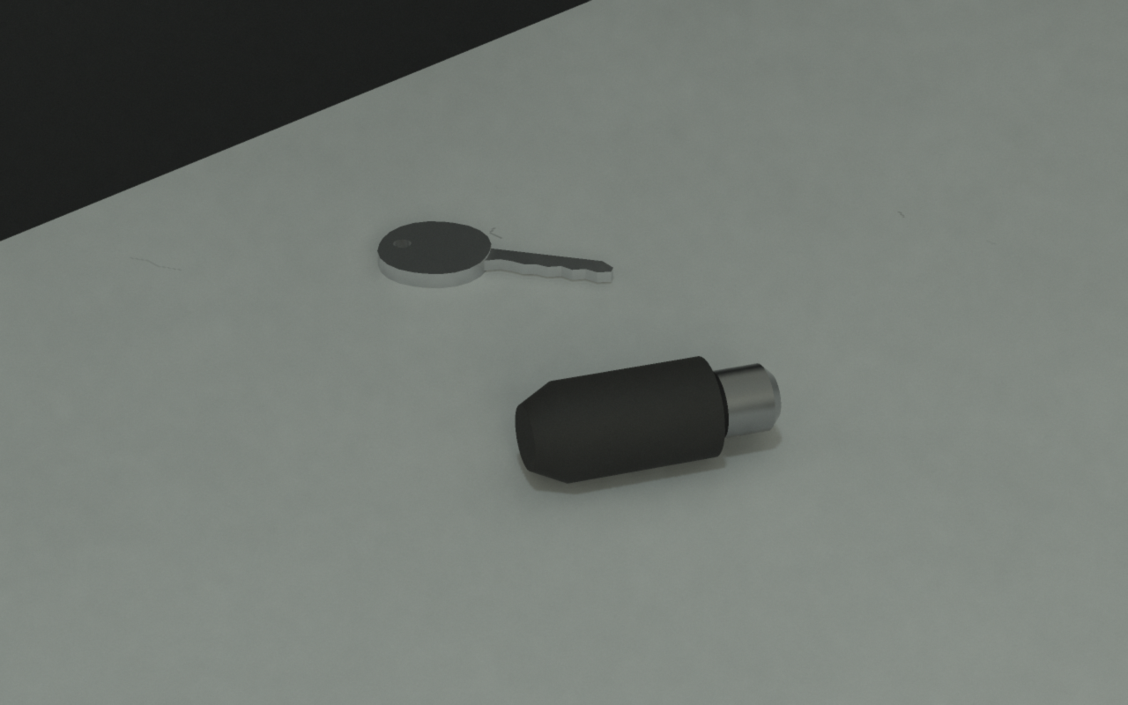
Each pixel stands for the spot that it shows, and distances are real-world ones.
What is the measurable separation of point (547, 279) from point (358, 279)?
42 mm

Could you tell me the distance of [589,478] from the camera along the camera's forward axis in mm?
569

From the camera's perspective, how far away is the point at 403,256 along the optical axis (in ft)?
2.12

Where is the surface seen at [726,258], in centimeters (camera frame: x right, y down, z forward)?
(3.7, -2.1, 65.4)

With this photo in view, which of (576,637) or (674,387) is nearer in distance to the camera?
(576,637)

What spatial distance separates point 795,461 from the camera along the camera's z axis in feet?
1.90

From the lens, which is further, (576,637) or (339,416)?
(339,416)

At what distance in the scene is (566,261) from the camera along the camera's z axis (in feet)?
2.12

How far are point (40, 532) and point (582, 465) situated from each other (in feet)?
0.34

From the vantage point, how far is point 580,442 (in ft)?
1.84

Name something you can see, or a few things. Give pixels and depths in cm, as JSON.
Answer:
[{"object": "key", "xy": [467, 257], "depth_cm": 64.7}]

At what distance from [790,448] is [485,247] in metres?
0.10

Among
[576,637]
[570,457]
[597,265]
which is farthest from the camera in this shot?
[597,265]

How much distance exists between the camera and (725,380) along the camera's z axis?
57.4 centimetres

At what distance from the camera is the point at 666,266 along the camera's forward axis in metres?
0.65

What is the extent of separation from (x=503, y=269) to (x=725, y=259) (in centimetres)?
5.0

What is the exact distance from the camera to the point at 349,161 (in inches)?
27.45

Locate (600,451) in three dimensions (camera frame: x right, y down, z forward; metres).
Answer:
(0.007, 0.019, 0.562)
